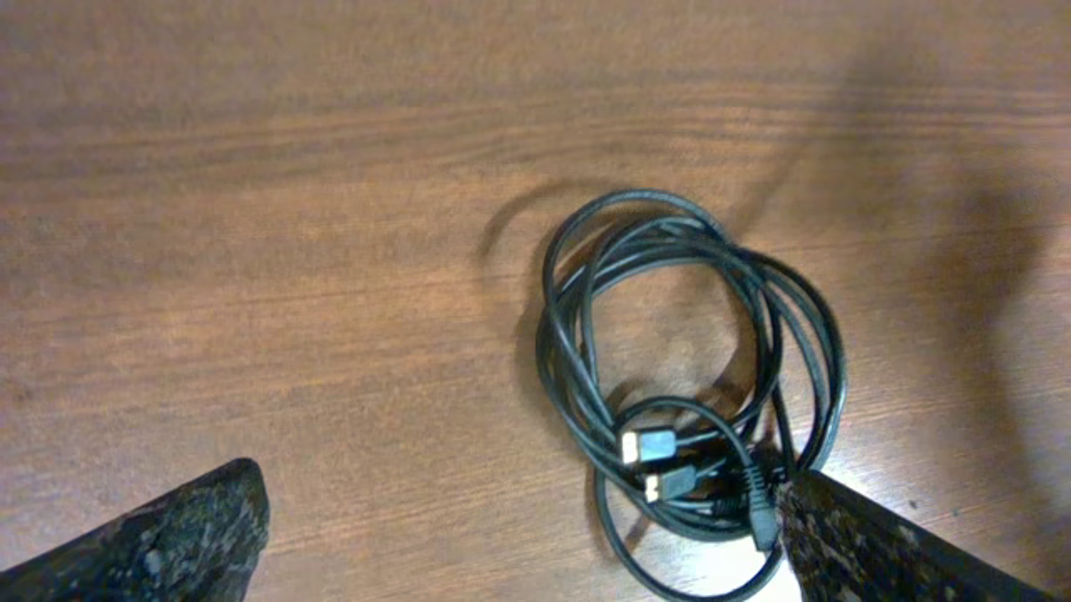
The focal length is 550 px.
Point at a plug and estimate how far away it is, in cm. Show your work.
Location: (648, 443)
Edges: (619, 448), (674, 441)
Span in pixels = √((674 - 619)² + (448 - 441)²) = 55 px
True span ≈ 2.6 cm
Distance = focal length × true span / span in pixels = 550 × 2.6 / 55 = 26.0 cm
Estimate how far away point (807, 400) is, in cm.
30.4
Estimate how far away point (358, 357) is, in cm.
25.6
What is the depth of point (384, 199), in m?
0.271
